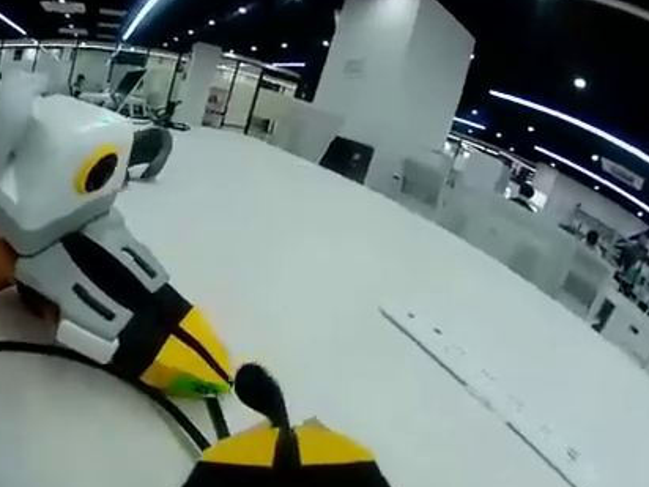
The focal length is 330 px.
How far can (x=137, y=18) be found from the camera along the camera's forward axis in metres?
3.95

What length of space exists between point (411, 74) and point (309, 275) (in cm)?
277.6

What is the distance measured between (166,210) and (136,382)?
0.29 meters

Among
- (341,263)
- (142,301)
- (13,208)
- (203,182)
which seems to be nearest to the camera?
(13,208)

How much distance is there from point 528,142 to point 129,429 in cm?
640.5

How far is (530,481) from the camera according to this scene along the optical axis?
16.5 centimetres

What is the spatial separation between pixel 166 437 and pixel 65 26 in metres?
7.25

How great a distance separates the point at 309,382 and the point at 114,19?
660.9cm

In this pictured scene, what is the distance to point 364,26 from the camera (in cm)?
268.2

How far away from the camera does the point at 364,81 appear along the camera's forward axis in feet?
8.99

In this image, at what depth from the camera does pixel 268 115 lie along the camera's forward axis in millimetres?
5907

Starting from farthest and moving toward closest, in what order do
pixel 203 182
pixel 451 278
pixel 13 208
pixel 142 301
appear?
1. pixel 203 182
2. pixel 451 278
3. pixel 142 301
4. pixel 13 208

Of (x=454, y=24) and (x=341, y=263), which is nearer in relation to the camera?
(x=341, y=263)

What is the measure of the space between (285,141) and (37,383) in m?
1.60

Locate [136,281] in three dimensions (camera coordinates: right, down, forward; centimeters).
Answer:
(-10.4, 2.0, 16.3)

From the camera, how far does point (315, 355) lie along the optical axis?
0.24m

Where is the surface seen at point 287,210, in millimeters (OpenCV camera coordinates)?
(-62, -56, 561)

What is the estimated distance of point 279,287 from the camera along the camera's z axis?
0.32m

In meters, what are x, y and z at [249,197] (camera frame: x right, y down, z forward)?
(-0.130, -0.081, 0.569)

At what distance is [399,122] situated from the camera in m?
2.71

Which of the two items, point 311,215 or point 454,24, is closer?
point 311,215

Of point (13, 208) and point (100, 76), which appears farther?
point (100, 76)

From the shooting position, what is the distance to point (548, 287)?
2.591 feet
